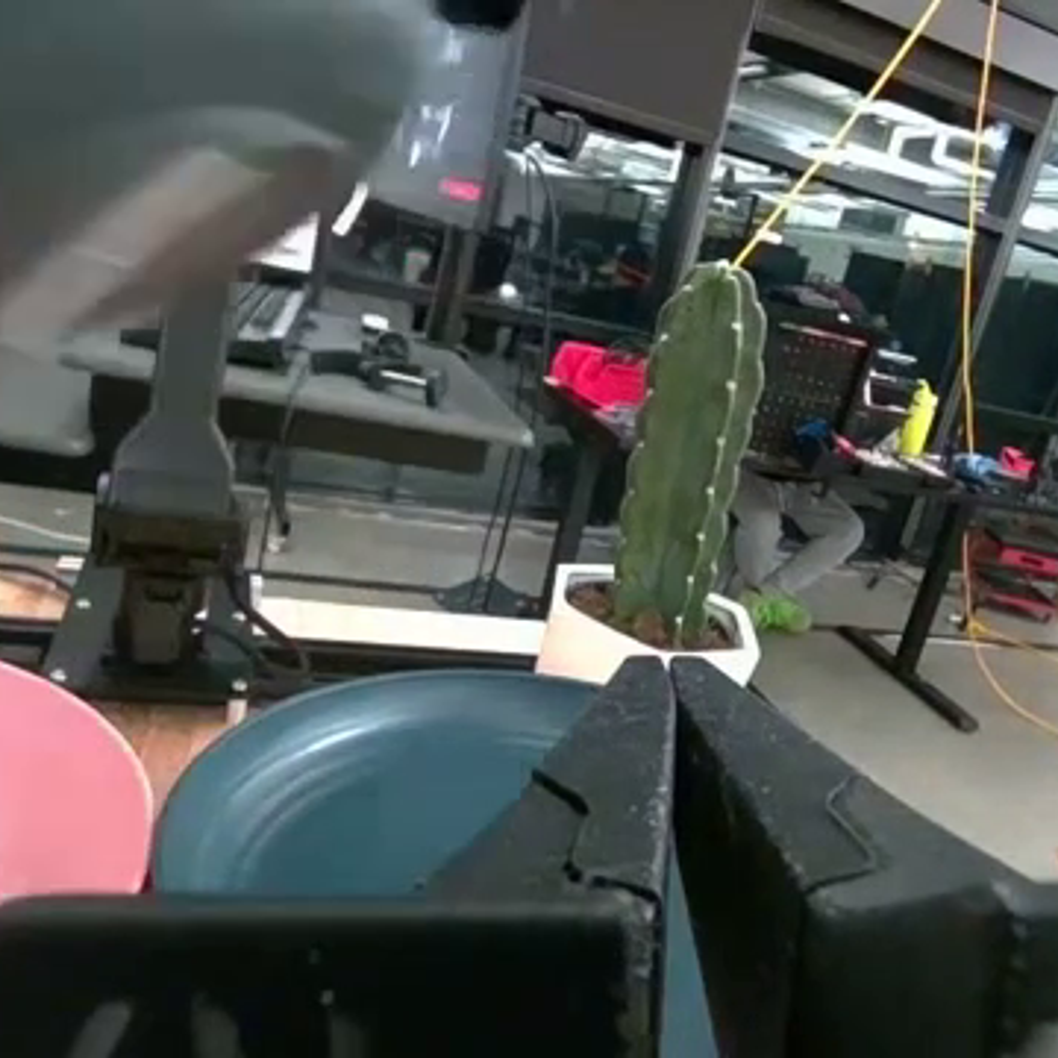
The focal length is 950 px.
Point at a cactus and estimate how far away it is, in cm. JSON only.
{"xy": [706, 351], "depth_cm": 53.3}
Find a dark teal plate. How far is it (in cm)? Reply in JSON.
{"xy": [327, 803], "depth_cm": 28.3}
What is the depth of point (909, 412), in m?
2.884
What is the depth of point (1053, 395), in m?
4.676
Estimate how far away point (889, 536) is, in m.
4.287
